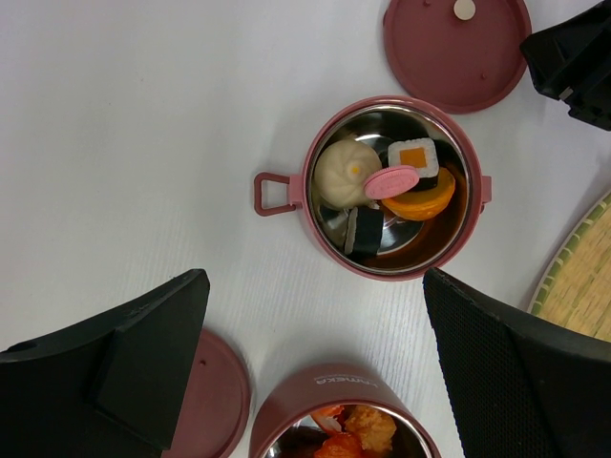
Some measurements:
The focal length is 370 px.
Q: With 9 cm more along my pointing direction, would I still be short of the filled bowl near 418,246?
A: yes
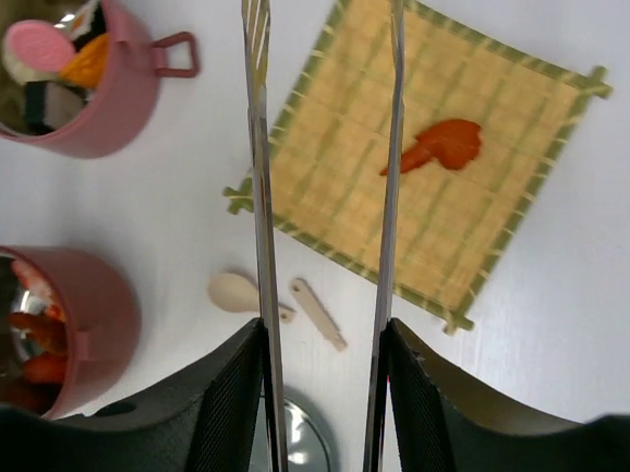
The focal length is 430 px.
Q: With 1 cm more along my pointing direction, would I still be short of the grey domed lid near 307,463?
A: yes
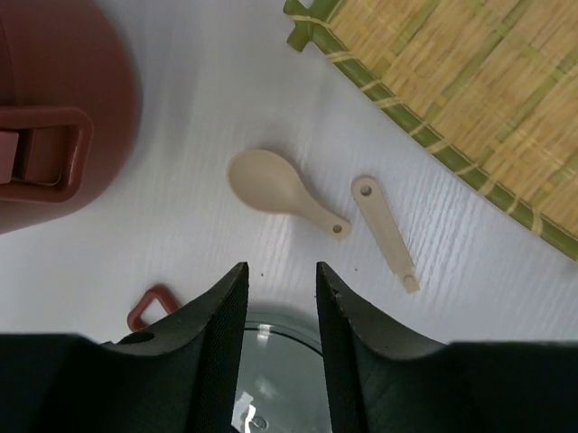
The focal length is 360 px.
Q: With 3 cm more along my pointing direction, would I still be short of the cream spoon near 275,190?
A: yes
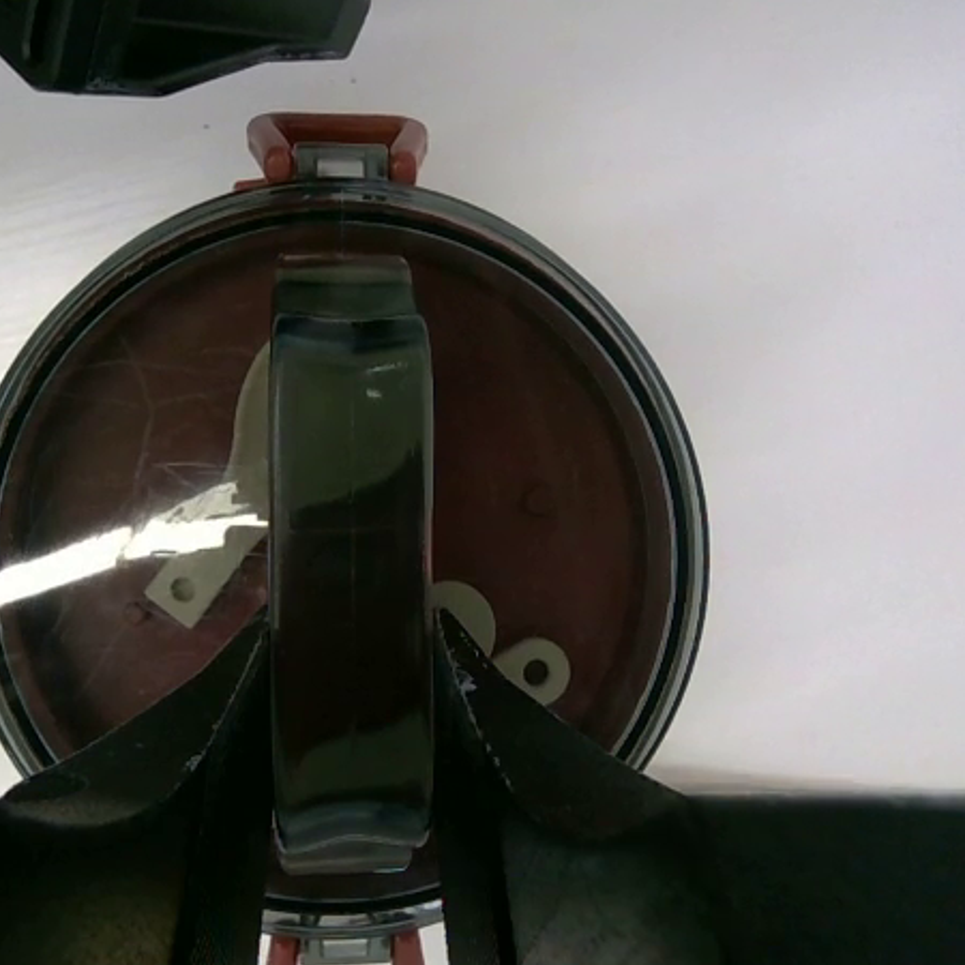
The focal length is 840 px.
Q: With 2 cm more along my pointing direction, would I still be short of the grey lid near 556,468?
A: yes
